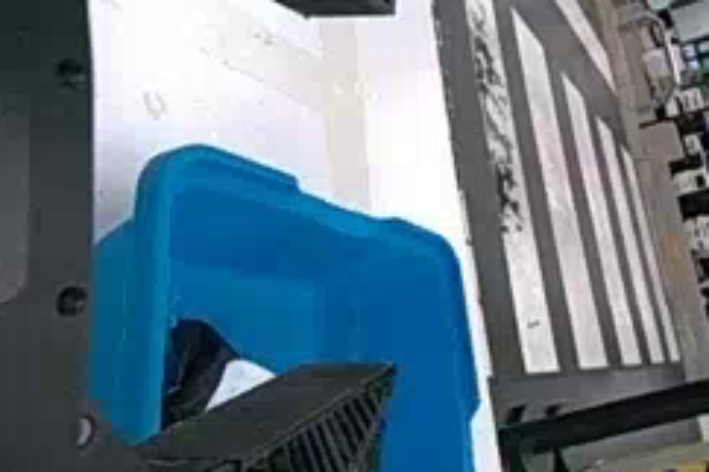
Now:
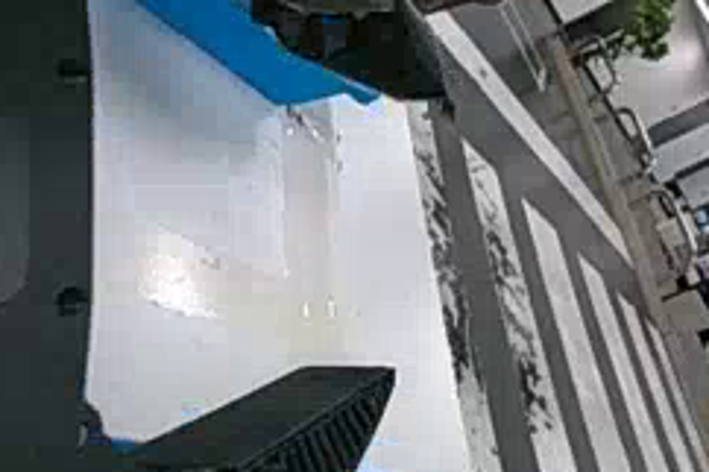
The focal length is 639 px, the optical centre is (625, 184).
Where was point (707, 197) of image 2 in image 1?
[698, 32]
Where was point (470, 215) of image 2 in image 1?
[459, 18]
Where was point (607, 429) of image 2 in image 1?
[572, 238]
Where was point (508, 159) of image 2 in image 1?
out of view
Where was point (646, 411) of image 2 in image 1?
[609, 228]
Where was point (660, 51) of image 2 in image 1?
out of view
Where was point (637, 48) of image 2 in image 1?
out of view
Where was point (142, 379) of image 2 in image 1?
[223, 124]
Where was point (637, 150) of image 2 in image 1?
out of view
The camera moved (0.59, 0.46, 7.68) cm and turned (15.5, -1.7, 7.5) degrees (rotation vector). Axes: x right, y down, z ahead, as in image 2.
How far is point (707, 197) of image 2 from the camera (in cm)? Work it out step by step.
In image 1: (698, 32)
Lens distortion: small
Without the rotation = (698, 32) rotated by (-15.5, 1.7, -7.5) degrees = (706, 198)
Parallax in x = 706 - 707 = -1 px, too small to triangulate
Estimated depth ≈ 905.4 cm
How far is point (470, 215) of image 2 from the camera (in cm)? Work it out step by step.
In image 1: (459, 18)
Lens distortion: small
Without the rotation = (459, 18) rotated by (-15.5, 1.7, -7.5) degrees = (475, 215)
Parallax in x = 475 - 470 = 5 px, too small to triangulate
Estimated depth ≈ 306.7 cm
